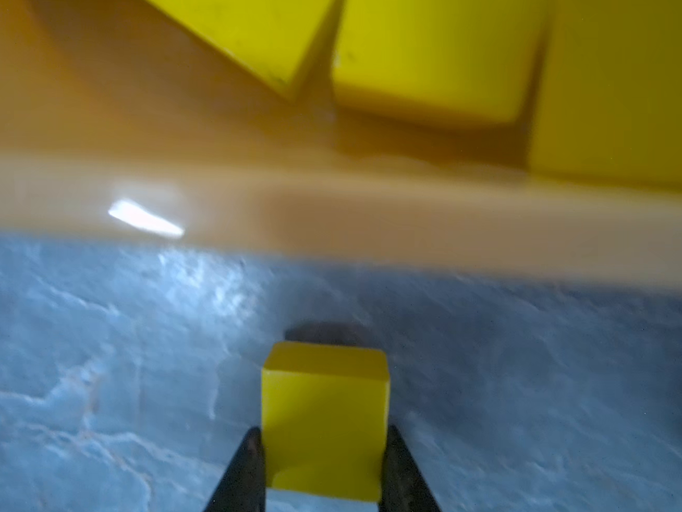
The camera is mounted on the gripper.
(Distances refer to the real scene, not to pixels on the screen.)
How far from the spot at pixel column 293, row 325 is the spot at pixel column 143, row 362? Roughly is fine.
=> Somewhere around 0.05 meters.
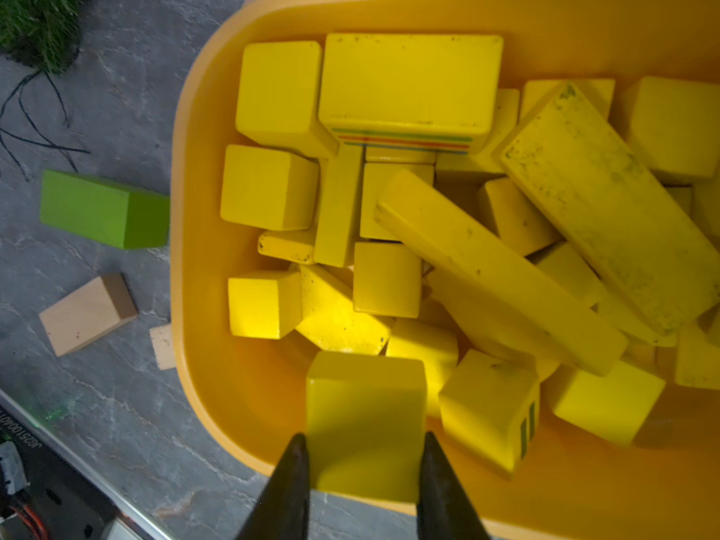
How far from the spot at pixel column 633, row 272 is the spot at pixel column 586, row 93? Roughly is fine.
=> Somewhere around 0.06 meters.
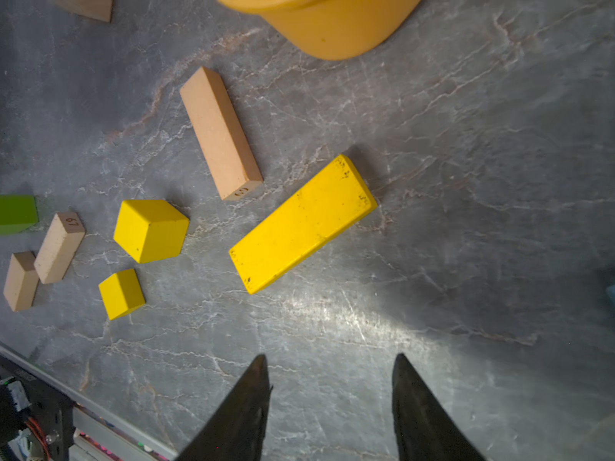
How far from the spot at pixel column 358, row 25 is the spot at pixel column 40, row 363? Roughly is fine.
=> Somewhere around 0.47 meters.
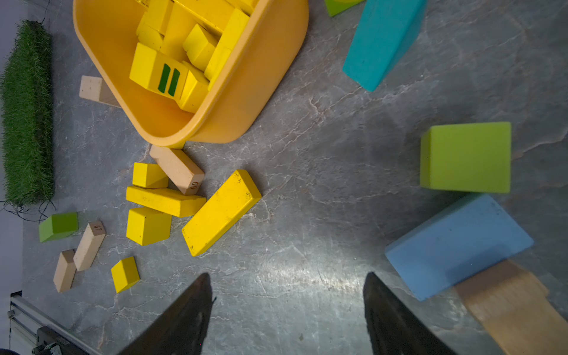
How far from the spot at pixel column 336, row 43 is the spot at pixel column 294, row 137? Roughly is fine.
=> Somewhere around 0.07 meters.
